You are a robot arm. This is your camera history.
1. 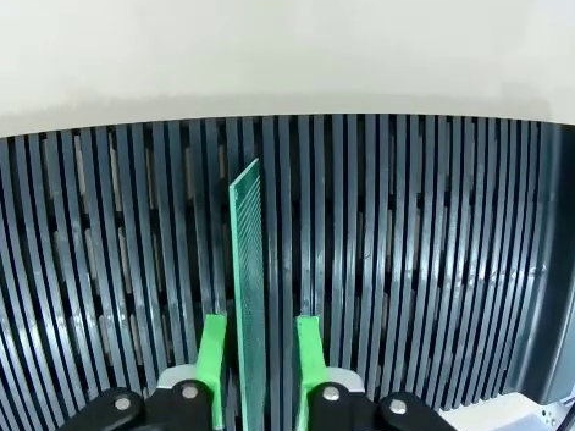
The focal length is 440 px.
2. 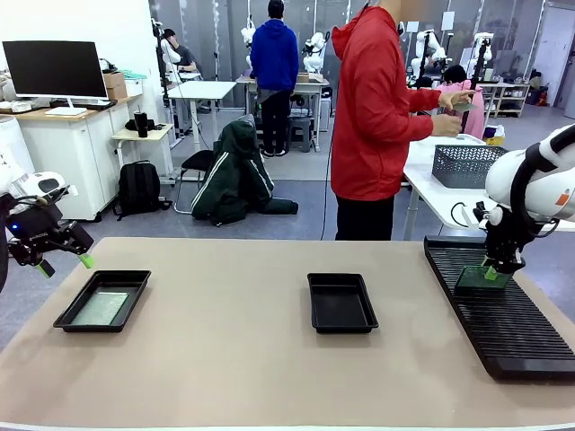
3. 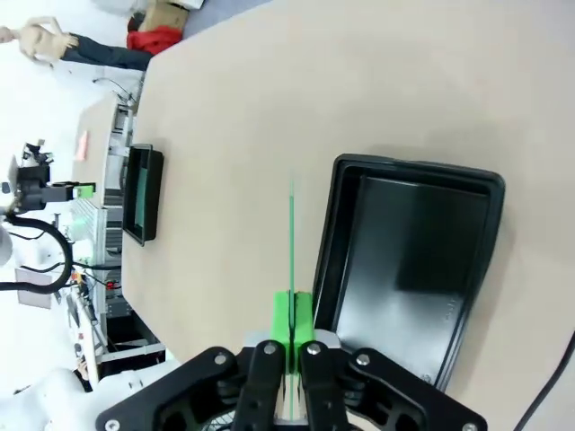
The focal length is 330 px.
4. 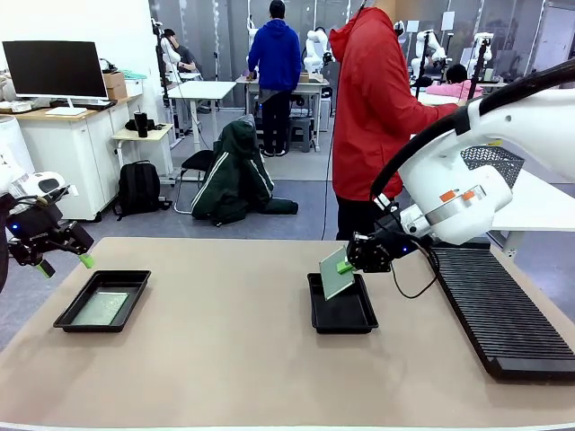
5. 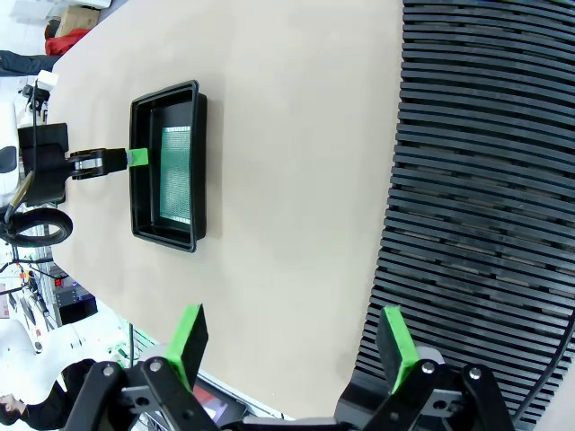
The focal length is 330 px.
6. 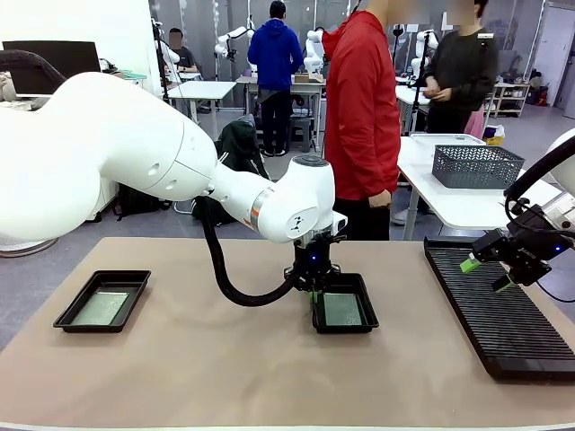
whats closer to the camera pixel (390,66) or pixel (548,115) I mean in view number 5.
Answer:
Pixel (548,115).
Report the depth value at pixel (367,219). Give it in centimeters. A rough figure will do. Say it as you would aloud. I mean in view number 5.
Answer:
Twenty-six centimetres.
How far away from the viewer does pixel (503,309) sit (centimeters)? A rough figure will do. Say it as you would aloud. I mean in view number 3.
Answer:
Nineteen centimetres.
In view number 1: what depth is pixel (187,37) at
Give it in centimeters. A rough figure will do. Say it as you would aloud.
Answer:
Nineteen centimetres.
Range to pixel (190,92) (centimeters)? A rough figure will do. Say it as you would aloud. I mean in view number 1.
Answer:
Twenty centimetres.
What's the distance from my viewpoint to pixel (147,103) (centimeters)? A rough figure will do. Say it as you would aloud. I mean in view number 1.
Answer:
Twenty centimetres.
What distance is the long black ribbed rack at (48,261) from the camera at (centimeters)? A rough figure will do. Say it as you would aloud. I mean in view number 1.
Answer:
Eighteen centimetres.
